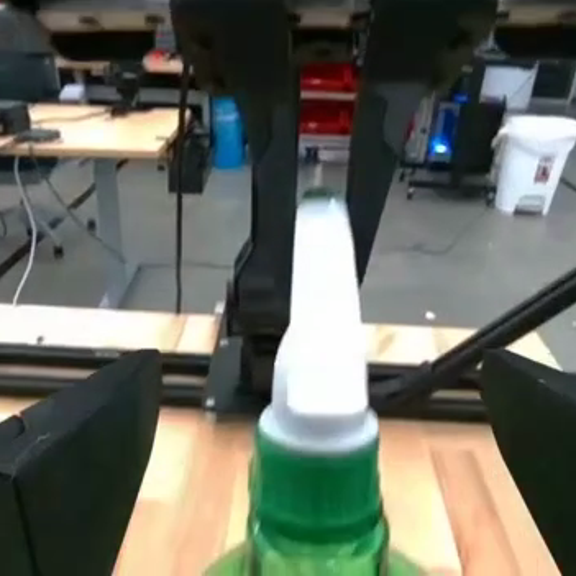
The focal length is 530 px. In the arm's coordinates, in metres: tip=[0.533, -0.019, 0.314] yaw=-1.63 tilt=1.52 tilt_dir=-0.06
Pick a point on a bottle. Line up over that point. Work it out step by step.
Bottle: pixel (315, 534)
Going straight down, the gripper lands at: (327, 378)
Gap right in the image ≈ 0.000 m
Gap up in the image ≈ -0.013 m
Image right, in the arm's axes = (cos(yaw), sin(yaw)) = (cos(-1.63), sin(-1.63)) = (-0.059, -0.998)
Image up, in the arm's axes = (-sin(yaw), cos(yaw)) = (0.998, -0.059)
Move = gap right · image right + gap up · image up = 0.000 · (-0.059, -0.998) + (-0.013) · (0.998, -0.059) = (-0.013, 0.001) m
Target = tip + move = (0.533, -0.019) + (-0.013, 0.001) = (0.520, -0.018) m
Length of the move = √((-0.013)² + 0.001²) = 0.013 m
Lined up before moving (within 0.02 m)? 0.013 < 0.02, so yes
